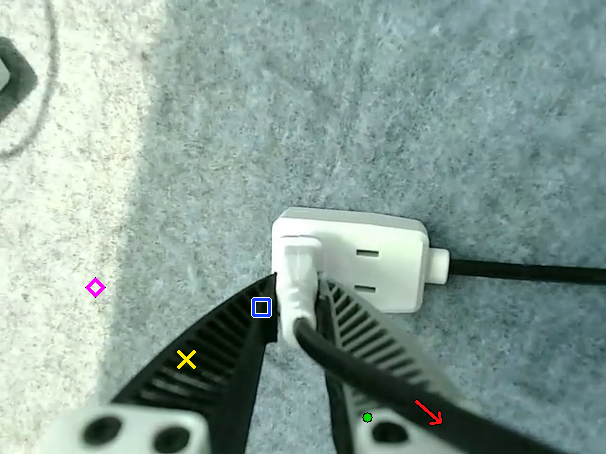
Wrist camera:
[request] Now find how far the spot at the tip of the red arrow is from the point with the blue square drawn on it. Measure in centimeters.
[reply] 5.7
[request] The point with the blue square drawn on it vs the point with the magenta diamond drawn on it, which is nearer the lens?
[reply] point with the blue square drawn on it
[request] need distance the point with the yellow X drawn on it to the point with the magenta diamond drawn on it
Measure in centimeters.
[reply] 12.5
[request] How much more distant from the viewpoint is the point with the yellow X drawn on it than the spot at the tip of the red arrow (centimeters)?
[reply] 2.4
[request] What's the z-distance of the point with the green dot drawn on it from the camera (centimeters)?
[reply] 7.7
